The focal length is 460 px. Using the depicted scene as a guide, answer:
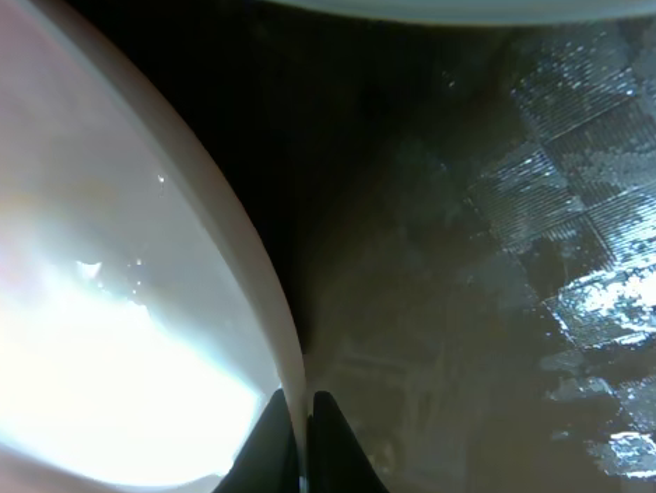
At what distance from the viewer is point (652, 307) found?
74 millimetres

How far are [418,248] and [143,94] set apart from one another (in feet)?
0.184

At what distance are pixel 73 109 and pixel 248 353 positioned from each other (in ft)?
0.202

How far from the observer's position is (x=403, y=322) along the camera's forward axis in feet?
0.299

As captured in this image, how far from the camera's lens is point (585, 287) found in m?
0.076

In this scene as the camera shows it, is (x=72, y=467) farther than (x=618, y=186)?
Yes

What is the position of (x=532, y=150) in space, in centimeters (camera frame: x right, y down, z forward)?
(2.9, -1.4, 6.6)

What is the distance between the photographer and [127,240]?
0.096m

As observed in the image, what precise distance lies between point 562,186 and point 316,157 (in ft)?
0.124

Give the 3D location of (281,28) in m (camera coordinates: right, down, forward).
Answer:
(-0.007, -0.032, 0.067)

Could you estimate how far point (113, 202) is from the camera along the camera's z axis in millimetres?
91

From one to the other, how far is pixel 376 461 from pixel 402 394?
0.029 metres

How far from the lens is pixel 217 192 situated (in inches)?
3.35

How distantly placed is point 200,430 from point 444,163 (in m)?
0.096

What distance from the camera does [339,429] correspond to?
74 millimetres

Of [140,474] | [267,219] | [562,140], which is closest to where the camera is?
[562,140]

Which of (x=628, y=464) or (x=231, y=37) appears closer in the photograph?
(x=231, y=37)

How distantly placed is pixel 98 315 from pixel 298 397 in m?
0.058

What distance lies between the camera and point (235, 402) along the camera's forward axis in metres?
0.111

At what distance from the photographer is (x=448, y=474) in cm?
11.5

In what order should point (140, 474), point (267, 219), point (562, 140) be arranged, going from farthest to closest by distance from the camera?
point (140, 474), point (267, 219), point (562, 140)

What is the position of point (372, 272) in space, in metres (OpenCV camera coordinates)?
(0.008, 0.005, 0.087)

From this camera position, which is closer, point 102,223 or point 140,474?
point 102,223
